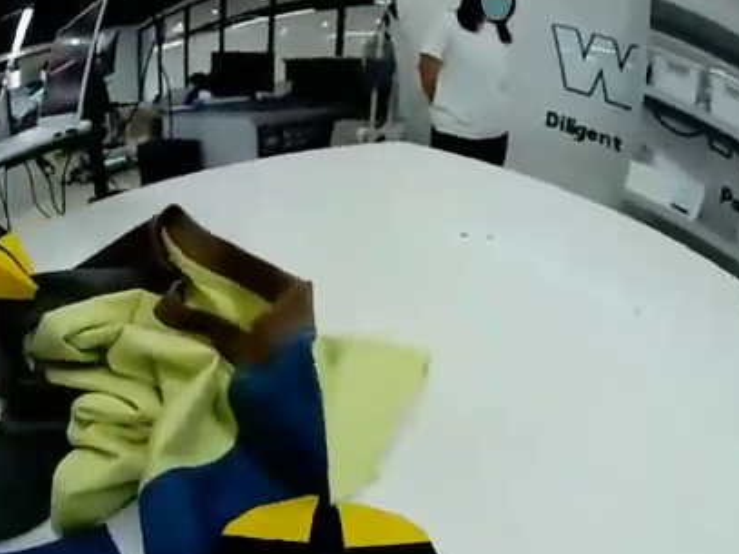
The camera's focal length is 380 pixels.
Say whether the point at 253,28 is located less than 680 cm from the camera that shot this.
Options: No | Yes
Yes
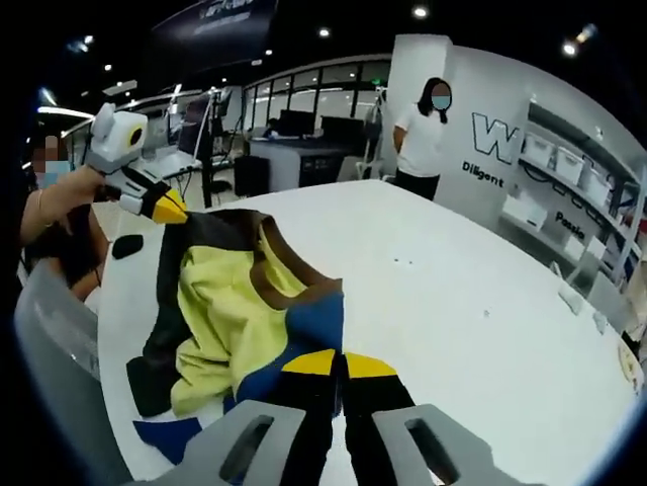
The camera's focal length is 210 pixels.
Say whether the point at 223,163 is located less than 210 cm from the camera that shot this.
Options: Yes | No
No
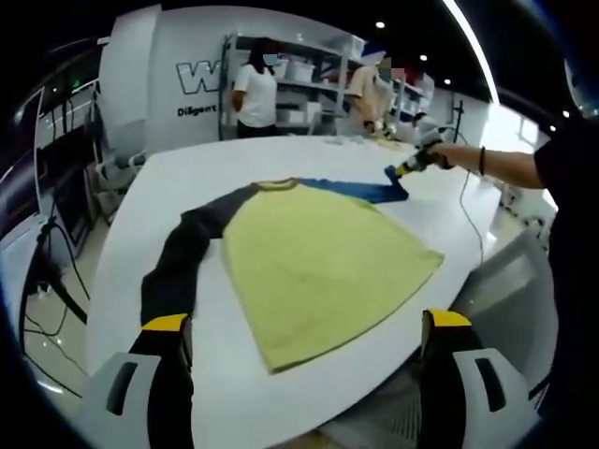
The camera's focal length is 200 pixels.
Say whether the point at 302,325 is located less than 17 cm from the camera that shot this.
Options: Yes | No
No
